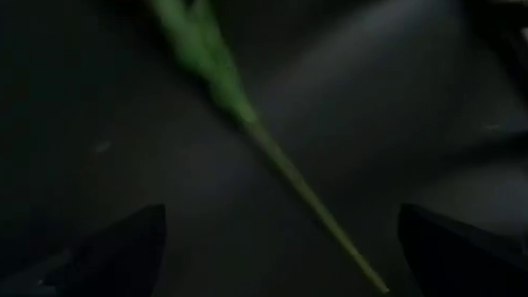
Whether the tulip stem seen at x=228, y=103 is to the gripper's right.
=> no
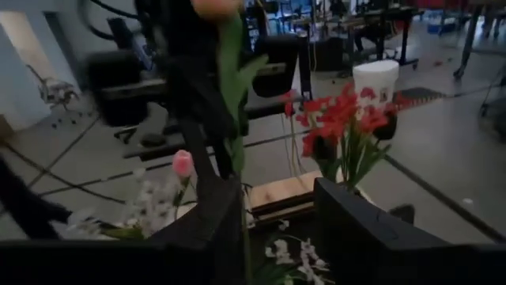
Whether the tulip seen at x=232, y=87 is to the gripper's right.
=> no
